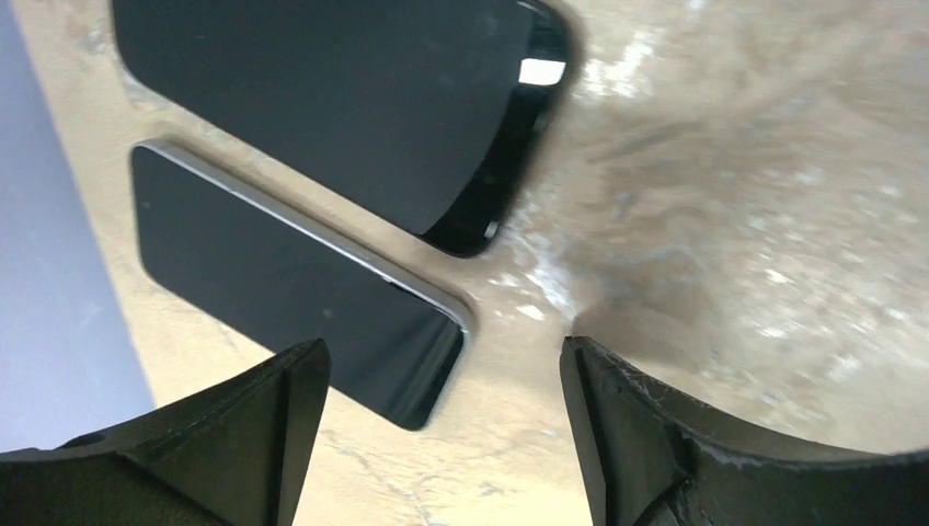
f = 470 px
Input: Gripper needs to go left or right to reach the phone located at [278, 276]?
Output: left
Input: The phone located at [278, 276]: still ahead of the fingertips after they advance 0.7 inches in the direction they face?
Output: yes
